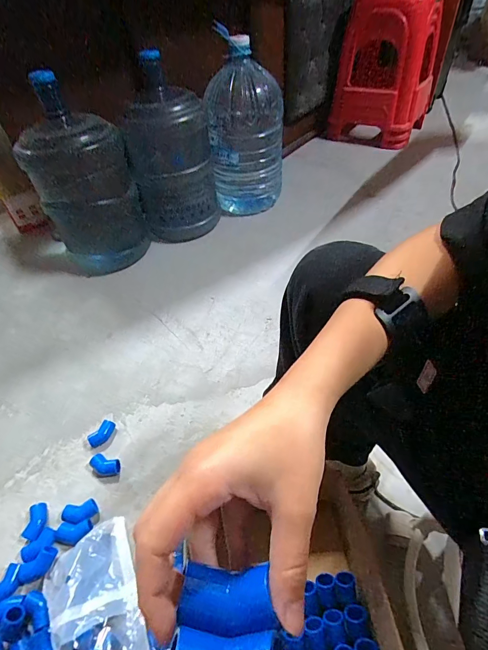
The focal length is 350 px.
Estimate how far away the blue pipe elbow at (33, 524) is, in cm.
58.9
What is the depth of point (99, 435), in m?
0.664
